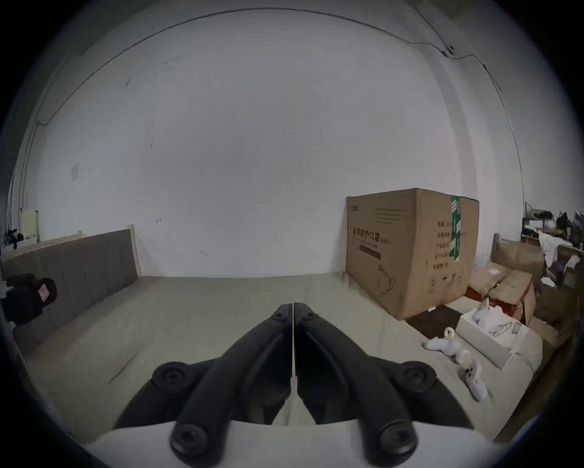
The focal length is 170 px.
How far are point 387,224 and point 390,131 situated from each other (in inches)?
34.75

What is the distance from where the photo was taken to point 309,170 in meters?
1.011

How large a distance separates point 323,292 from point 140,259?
129.0 centimetres

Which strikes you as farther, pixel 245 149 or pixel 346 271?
pixel 346 271

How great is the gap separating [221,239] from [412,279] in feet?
3.311

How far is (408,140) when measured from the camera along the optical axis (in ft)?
3.371

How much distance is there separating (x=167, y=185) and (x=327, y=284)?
1.184m

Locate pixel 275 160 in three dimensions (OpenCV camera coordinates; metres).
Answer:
(-0.098, -0.446, 0.980)

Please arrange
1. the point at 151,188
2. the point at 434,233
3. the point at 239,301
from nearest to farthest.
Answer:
the point at 434,233, the point at 239,301, the point at 151,188

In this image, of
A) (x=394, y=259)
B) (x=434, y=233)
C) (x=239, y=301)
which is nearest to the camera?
(x=434, y=233)

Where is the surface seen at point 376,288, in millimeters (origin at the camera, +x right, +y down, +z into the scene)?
(399, 256, 728)

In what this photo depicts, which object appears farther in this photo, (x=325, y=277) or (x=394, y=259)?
(x=325, y=277)

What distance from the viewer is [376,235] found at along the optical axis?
743mm

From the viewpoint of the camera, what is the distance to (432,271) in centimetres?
51.4

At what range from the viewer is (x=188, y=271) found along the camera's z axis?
100.8 centimetres

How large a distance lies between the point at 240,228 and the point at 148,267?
0.798 metres

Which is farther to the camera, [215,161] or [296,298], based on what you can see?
[215,161]

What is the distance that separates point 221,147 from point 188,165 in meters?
0.242

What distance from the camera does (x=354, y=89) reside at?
94.3 centimetres

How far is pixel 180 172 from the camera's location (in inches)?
36.11

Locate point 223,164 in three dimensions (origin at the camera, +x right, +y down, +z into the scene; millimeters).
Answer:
(-420, -422, 947)

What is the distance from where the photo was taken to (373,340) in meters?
0.450

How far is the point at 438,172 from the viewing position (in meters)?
1.085
